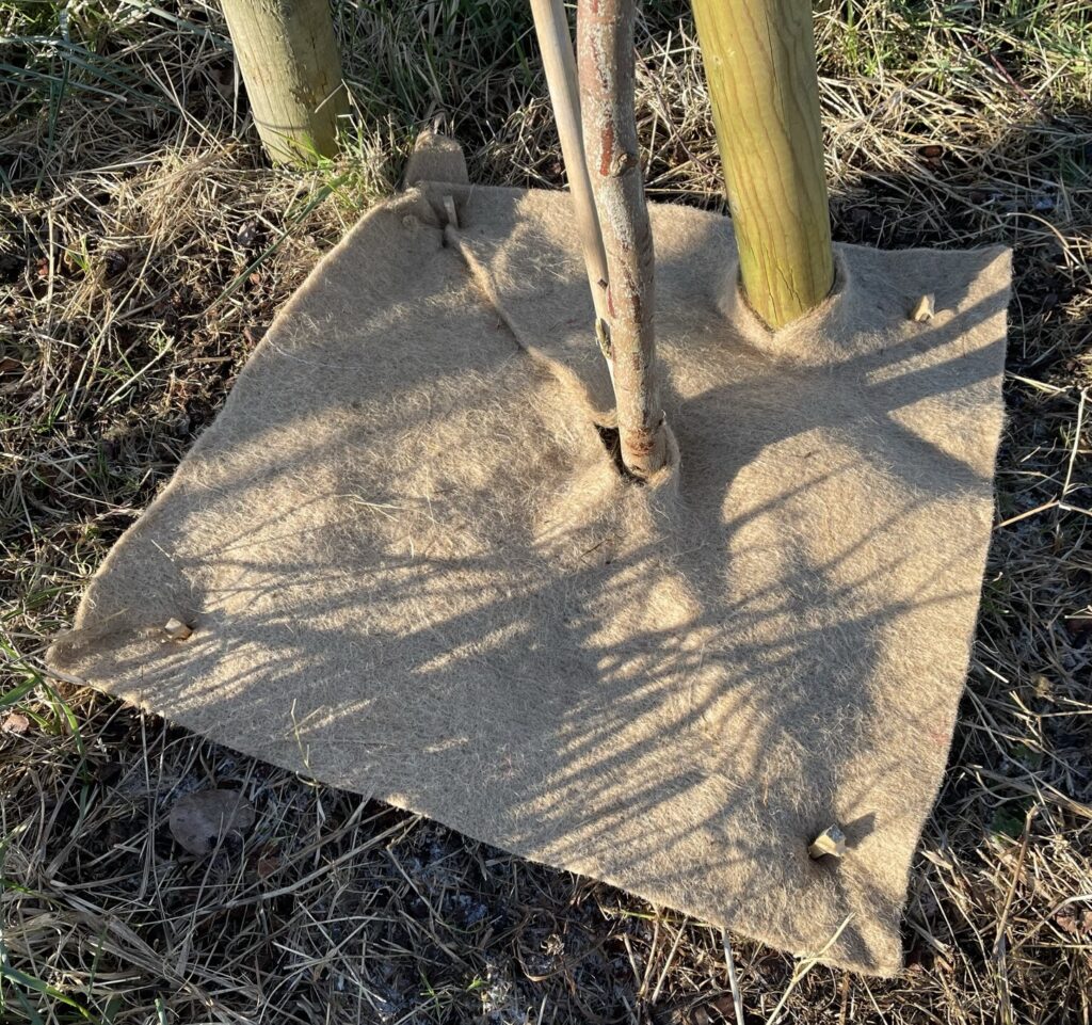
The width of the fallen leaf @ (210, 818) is 0.035 meters.
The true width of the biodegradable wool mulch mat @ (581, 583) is 0.506 meters.
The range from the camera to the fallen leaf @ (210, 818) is 0.936 meters.
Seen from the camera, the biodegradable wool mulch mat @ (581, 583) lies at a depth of 0.944 meters.
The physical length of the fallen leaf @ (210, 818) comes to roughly 0.051 meters.
